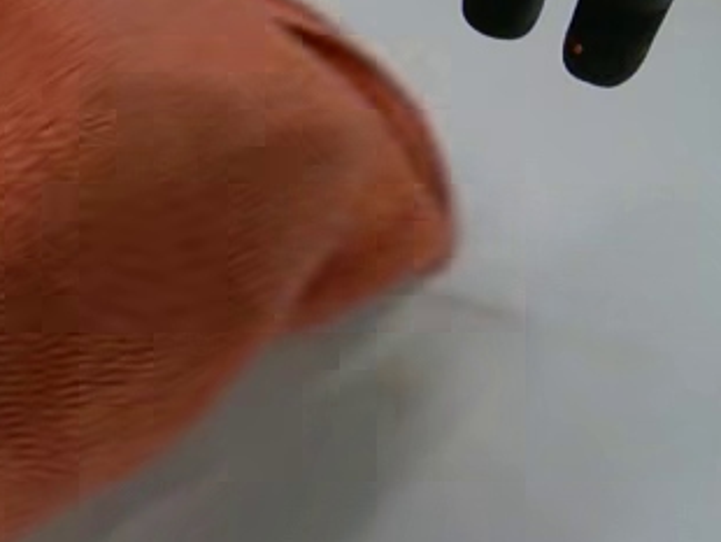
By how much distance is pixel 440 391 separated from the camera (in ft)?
0.89

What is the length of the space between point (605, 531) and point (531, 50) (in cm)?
22.3

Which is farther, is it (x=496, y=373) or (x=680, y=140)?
(x=680, y=140)

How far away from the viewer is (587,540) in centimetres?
25.9

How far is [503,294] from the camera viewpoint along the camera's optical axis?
30.7cm

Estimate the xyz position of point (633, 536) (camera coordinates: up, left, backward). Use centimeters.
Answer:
(-7.4, -7.5, -26.6)

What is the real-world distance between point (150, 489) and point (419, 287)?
114 millimetres

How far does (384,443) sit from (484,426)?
3.3cm

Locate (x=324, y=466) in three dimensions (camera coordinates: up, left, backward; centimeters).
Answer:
(-5.1, 1.0, -24.0)

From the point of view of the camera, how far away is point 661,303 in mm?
336

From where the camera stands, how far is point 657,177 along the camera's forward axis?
38.6 cm

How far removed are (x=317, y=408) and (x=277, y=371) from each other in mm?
15

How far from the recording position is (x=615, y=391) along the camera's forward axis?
0.30 m

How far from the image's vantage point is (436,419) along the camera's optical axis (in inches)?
10.40

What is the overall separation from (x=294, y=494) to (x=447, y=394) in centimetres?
6.1

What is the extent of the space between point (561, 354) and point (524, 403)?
2.7 centimetres

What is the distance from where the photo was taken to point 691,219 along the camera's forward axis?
0.38 metres

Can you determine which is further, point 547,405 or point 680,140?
point 680,140

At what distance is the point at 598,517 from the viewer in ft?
0.87

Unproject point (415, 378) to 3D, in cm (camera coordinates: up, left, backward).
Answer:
(-3.1, -1.5, -27.0)
